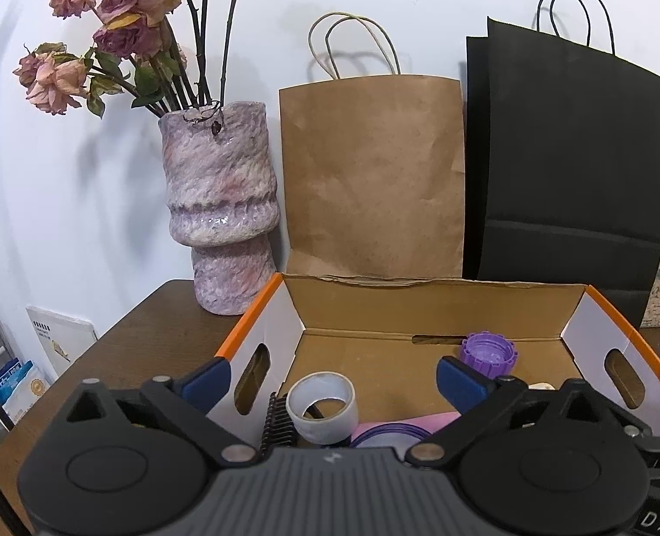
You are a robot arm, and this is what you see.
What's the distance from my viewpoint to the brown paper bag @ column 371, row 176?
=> 328mm
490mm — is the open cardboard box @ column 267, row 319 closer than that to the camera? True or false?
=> True
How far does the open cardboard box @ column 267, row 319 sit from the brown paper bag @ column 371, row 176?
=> 180mm
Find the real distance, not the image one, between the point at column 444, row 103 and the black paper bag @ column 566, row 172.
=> 143mm
